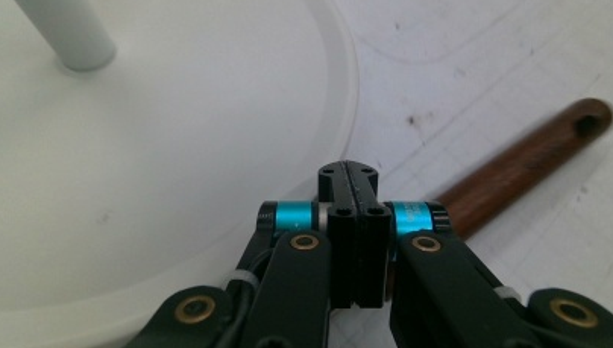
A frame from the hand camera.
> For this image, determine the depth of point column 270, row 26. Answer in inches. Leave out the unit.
5.7
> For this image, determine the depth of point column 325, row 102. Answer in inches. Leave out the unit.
5.1
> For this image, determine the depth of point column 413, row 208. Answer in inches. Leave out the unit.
3.2
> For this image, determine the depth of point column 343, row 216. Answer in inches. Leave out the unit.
2.9
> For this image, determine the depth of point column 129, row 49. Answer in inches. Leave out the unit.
5.2
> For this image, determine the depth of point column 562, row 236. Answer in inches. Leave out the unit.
4.8
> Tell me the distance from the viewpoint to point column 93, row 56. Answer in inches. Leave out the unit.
4.9
